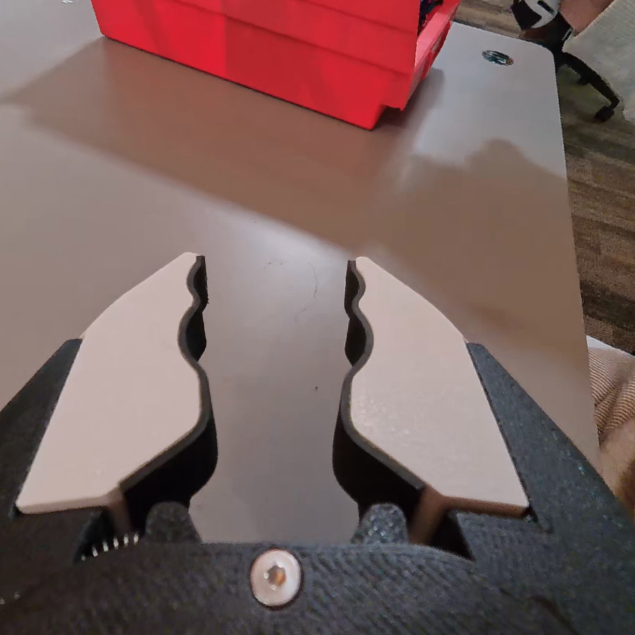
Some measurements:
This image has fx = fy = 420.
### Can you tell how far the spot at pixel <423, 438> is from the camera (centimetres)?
7.4

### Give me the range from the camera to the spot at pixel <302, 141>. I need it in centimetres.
31.2

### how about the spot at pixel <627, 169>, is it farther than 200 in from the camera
no

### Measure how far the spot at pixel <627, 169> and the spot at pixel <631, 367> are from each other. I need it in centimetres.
194.4

